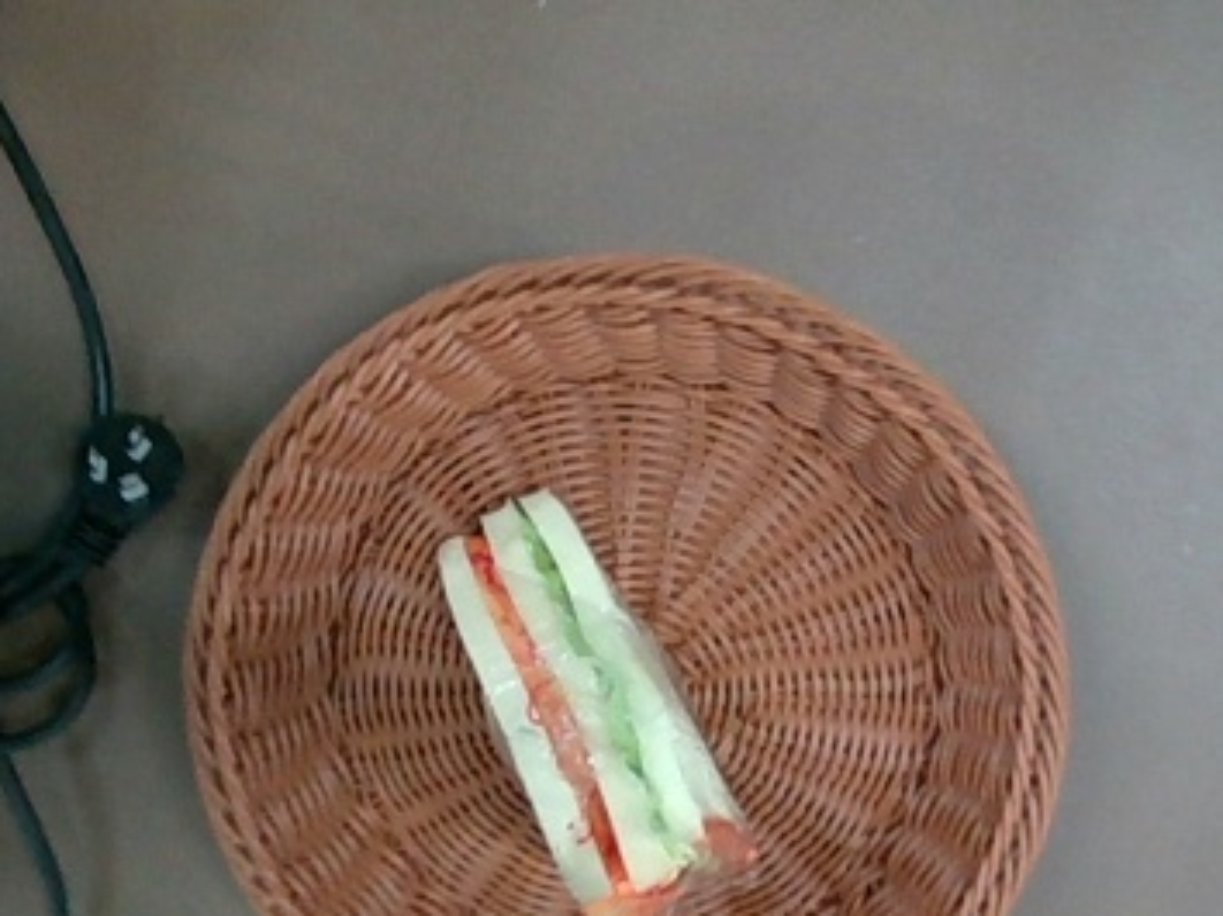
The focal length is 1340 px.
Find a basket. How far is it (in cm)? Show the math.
Location: (868, 568)
Edges: (188, 686), (1069, 686)
Size in the image = 1069 − 188 = 881 px
Real size ≈ 29.0 cm
Distance = focal length × real size / size in the image = 1340 × 29.0 / 881 = 44.1 cm
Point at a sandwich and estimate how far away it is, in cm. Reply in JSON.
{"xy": [589, 717], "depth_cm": 40.0}
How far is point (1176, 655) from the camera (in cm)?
48.7
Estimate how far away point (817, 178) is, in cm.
45.7
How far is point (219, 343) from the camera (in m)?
0.48
